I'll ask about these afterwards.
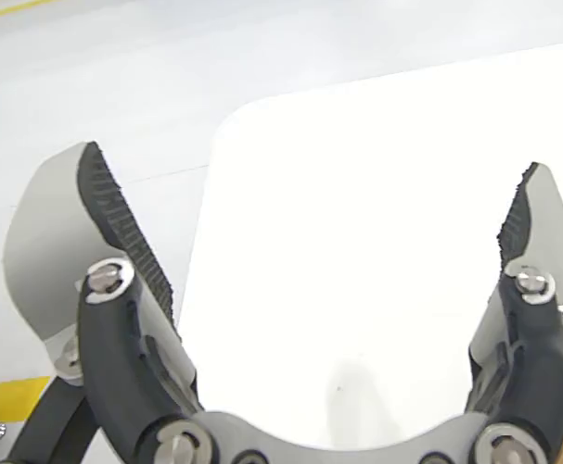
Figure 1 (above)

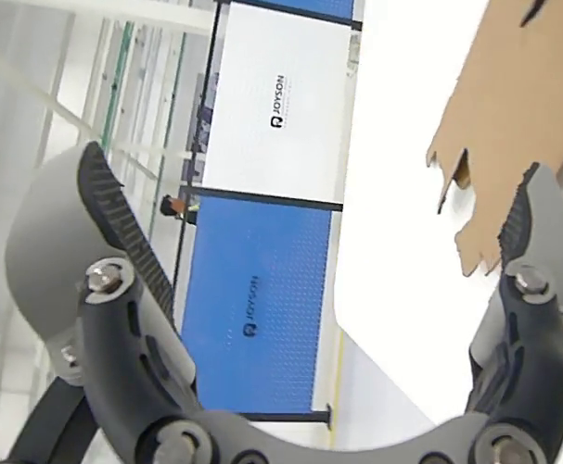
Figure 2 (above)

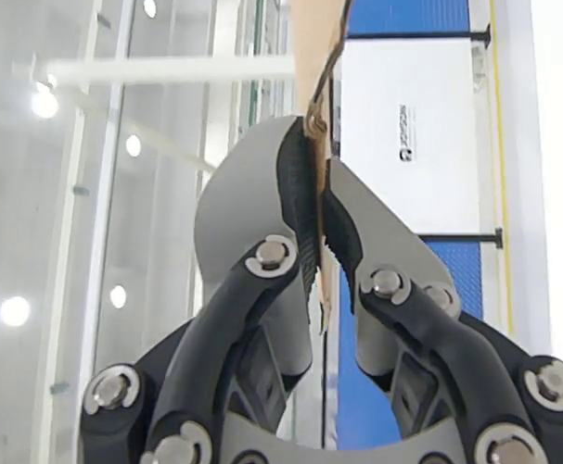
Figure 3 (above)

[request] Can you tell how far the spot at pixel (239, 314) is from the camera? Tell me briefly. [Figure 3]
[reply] About 8.6 cm from the camera.
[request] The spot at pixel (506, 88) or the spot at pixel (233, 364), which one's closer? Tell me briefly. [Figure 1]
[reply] The spot at pixel (233, 364), it seems.
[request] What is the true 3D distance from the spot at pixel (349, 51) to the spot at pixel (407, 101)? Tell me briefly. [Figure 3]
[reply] Just about 55.0 cm.
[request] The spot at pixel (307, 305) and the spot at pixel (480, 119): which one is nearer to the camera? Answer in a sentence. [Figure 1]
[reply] The closer one is the spot at pixel (307, 305).
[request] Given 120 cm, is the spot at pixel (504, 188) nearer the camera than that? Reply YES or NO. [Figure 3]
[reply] NO
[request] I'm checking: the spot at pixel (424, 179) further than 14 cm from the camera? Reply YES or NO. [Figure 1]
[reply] YES
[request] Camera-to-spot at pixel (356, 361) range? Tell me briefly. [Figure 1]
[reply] Depth: 27.0 cm.
